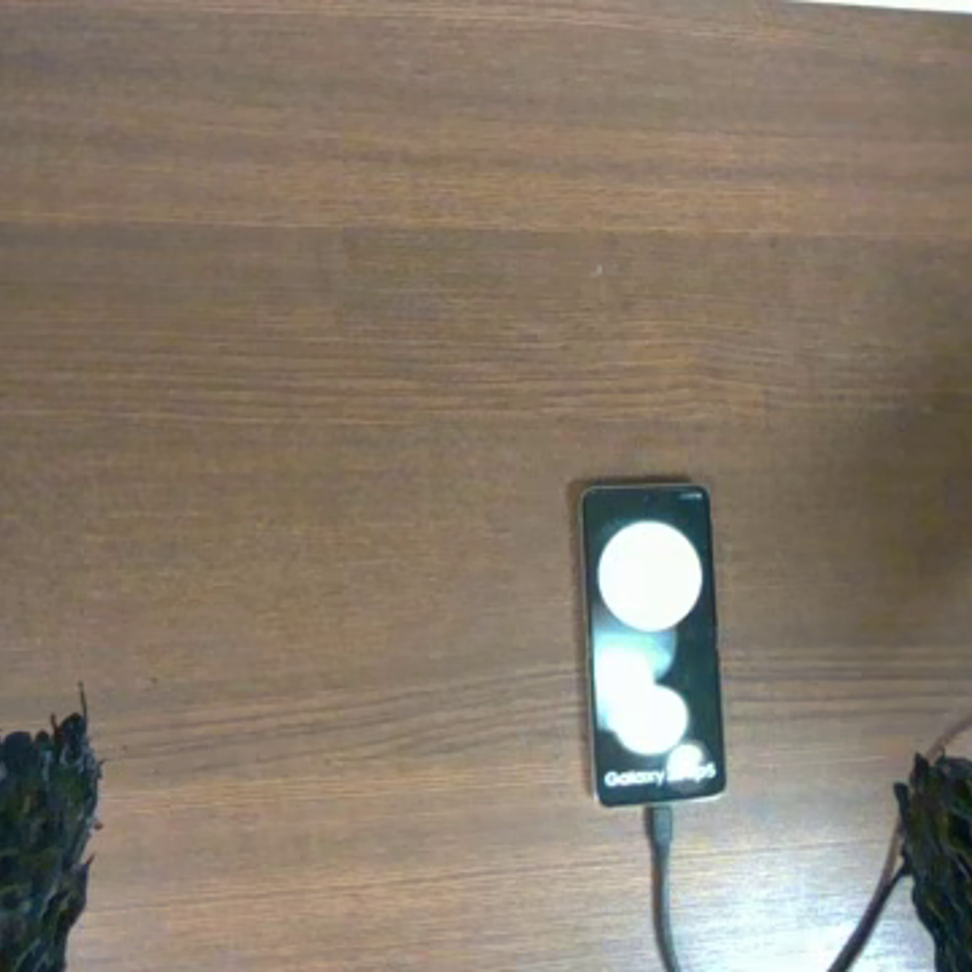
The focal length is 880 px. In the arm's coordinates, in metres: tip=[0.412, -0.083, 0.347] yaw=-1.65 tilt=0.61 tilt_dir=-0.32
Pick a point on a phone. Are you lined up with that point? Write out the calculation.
Phone: pixel (657, 730)
Spot straight below the gripper: (396, 647)
Error right in the picture ≈ 0.136 m
Error up in the picture ≈ -0.041 m
Picture right, in the arm's axes = (cos(yaw), sin(yaw)) = (cos(-1.65), sin(-1.65)) = (-0.079, -0.997)
Picture up, in the arm's axes = (-sin(yaw), cos(yaw)) = (0.997, -0.079)
Move = error right × picture right + error up × picture up = 0.136 × (-0.079, -0.997) + (-0.041) × (0.997, -0.079) = (-0.052, -0.132) m
Goal = tip + move = (0.412, -0.083) + (-0.052, -0.132) = (0.360, -0.215) m
Distance to move = √((-0.052)² + (-0.132)²) = 0.142 m
Lined up (within 0.02 m)? 0.142 ≥ 0.02, so no
